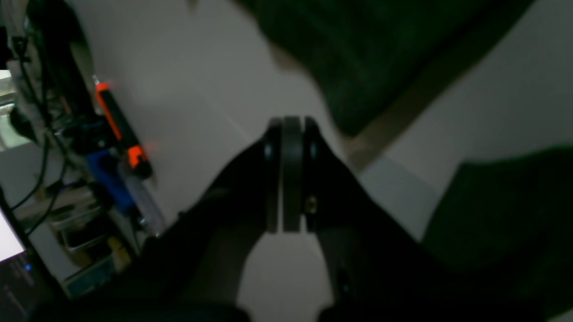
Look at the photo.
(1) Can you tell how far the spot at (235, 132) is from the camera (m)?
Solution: 0.207 m.
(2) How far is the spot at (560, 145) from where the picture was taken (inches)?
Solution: It's roughly 3.1 in from the lens.
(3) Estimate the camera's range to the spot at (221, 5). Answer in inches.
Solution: 6.4 in, roughly.
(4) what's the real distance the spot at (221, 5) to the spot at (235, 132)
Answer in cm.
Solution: About 8.6 cm, straight-line.
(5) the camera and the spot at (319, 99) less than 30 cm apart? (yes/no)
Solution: yes
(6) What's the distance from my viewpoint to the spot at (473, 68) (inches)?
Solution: The camera is 3.5 in from the spot at (473, 68).
